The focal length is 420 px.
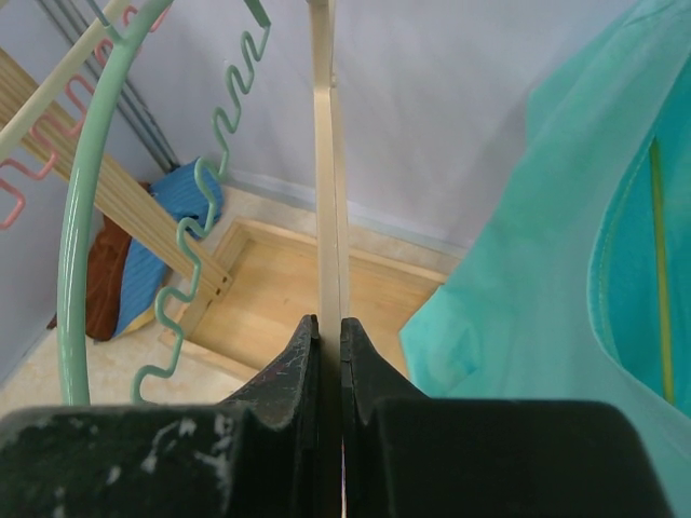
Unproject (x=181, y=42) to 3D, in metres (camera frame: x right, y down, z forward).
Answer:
(-0.239, -0.322, 0.613)

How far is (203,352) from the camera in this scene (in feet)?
1.96

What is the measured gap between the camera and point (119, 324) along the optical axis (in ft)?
2.23

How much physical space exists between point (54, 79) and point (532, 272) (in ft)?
1.46

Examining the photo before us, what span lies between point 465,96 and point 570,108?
21.0 cm

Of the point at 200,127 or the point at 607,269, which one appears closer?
the point at 607,269

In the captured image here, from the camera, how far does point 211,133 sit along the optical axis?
0.78m

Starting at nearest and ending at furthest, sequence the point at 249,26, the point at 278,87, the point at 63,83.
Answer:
1. the point at 63,83
2. the point at 249,26
3. the point at 278,87

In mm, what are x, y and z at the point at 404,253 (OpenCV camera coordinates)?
(99, -16, 714)

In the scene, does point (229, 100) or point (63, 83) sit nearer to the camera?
point (63, 83)

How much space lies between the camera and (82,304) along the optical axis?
0.587ft

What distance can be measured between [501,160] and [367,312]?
28.7 centimetres

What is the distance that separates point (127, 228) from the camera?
1.592 ft

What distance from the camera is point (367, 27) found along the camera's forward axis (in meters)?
0.47

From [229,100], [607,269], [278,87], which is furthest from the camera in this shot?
[229,100]

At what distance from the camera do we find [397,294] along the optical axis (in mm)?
657

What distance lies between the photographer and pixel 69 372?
0.17 metres

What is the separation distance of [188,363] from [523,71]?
23.46 inches

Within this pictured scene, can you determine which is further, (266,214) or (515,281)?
(266,214)

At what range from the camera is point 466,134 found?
53.5 cm

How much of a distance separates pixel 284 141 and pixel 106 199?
1.104 ft

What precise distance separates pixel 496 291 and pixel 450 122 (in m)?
0.22

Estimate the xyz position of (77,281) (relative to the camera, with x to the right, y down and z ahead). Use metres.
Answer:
(-0.113, 0.008, 0.177)
